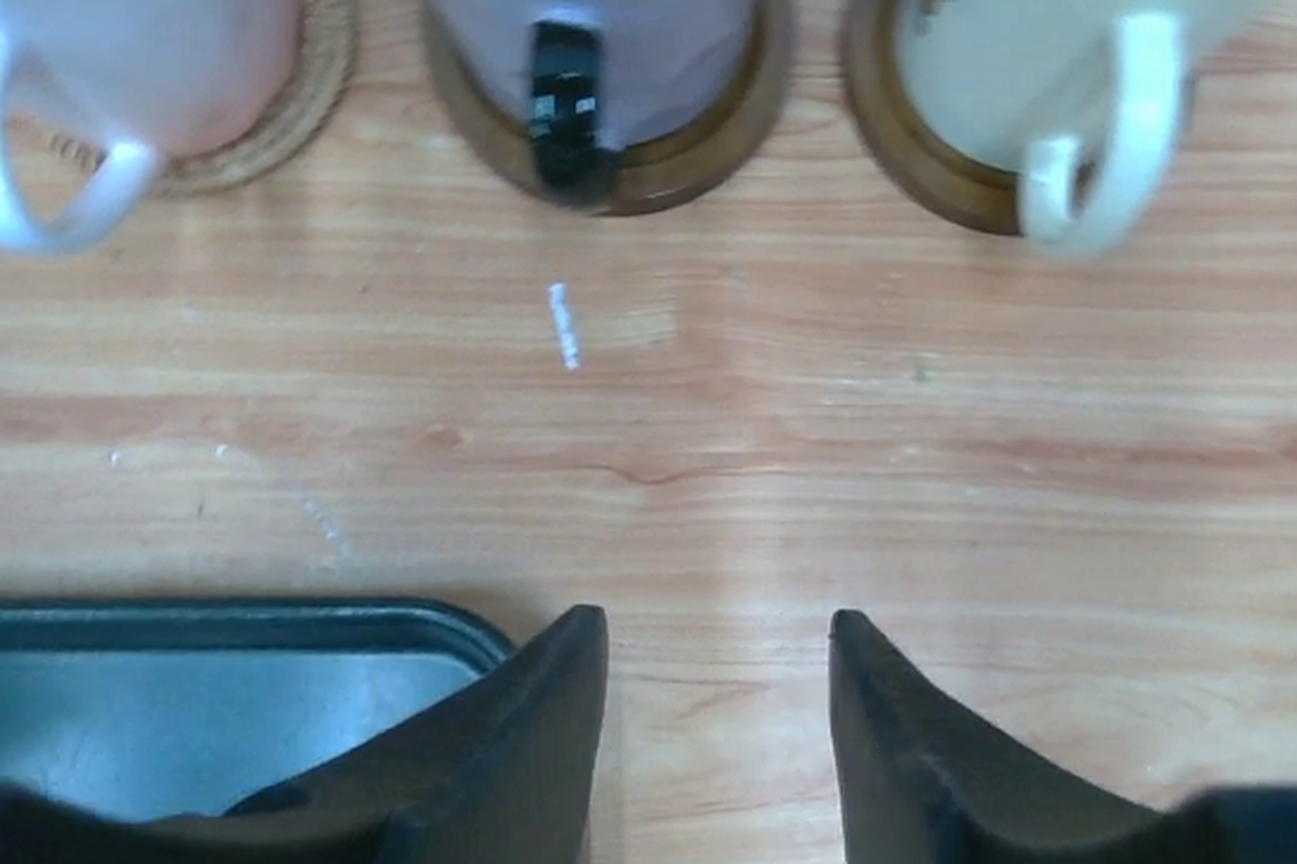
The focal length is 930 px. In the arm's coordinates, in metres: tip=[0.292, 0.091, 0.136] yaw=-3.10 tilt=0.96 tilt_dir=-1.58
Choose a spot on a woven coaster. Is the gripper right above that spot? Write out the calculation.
Woven coaster: at (298, 113)
Where the gripper would land: (702, 620)
Error right in the picture ~ -0.119 m
Error up in the picture ~ 0.146 m
Picture right, in the arm's axes = (cos(yaw), sin(yaw)) = (cos(-3.10), sin(-3.10)) = (-0.999, -0.042)
Picture up, in the arm's axes = (-sin(yaw), cos(yaw)) = (0.042, -0.999)
Move = error right * picture right + error up * picture up = -0.119 * (-0.999, -0.042) + 0.146 * (0.042, -0.999) = (0.125, -0.141) m
Target = tip + move = (0.292, 0.091) + (0.125, -0.141) = (0.417, -0.050) m
Length of the move = sqrt(0.125**2 + (-0.141)**2) = 0.188 m
Lined up (within 0.02 m)? 0.188 >= 0.02, so no
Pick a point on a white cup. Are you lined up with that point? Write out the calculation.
White cup: at (1050, 60)
Where the gripper would land: (702, 620)
Error right in the picture ~ 0.081 m
Error up in the picture ~ 0.134 m
Picture right, in the arm's axes = (cos(yaw), sin(yaw)) = (cos(-3.10), sin(-3.10)) = (-0.999, -0.042)
Picture up, in the arm's axes = (-sin(yaw), cos(yaw)) = (0.042, -0.999)
Move = error right * picture right + error up * picture up = 0.081 * (-0.999, -0.042) + 0.134 * (0.042, -0.999) = (-0.075, -0.137) m
Target = tip + move = (0.292, 0.091) + (-0.075, -0.137) = (0.217, -0.046) m
Length of the move = sqrt((-0.075)**2 + (-0.137)**2) = 0.156 m
Lined up (within 0.02 m)? 0.156 >= 0.02, so no
